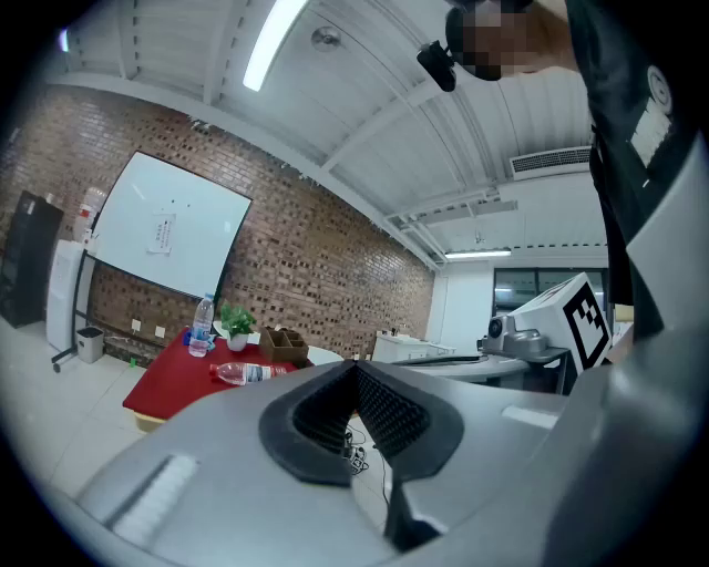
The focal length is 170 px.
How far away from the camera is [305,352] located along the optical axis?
740 millimetres

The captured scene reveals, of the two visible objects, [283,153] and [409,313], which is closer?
[283,153]

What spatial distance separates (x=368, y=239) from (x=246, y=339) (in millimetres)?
2187

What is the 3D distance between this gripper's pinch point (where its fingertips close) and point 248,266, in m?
1.74

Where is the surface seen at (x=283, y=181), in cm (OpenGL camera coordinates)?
(-83.0, 115.1, -166.3)

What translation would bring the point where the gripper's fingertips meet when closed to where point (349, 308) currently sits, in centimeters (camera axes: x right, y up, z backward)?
(-9.1, -32.2, -217.0)

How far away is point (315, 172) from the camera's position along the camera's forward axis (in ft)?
6.21

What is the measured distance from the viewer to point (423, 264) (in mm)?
3622

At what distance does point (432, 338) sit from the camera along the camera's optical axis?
3555mm

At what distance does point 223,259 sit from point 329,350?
5.191 feet

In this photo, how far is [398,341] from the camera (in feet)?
7.55

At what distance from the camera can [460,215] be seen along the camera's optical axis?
231.2cm

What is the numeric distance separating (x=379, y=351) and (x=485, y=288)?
2865 mm

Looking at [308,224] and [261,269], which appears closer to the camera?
[261,269]

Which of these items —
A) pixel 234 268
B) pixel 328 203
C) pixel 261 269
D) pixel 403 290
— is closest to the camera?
pixel 234 268

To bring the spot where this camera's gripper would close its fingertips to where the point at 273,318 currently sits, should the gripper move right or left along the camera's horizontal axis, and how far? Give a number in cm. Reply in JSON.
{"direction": "left", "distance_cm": 87.1}

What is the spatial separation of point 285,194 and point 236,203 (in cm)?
67.9

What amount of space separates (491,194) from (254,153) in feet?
9.23

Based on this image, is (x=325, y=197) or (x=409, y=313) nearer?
(x=325, y=197)

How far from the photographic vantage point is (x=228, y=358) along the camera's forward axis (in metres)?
0.52

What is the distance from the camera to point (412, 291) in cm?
329.5

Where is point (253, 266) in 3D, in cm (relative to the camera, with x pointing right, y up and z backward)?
(-101.3, 14.8, -150.3)

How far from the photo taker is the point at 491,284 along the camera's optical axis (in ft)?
10.57

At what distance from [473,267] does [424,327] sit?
6.123 feet

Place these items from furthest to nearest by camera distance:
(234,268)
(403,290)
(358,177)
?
(403,290), (358,177), (234,268)

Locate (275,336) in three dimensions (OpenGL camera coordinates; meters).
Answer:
(-0.402, -0.276, -0.770)

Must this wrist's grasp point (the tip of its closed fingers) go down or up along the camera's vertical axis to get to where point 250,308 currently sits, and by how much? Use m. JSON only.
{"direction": "down", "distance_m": 0.216}
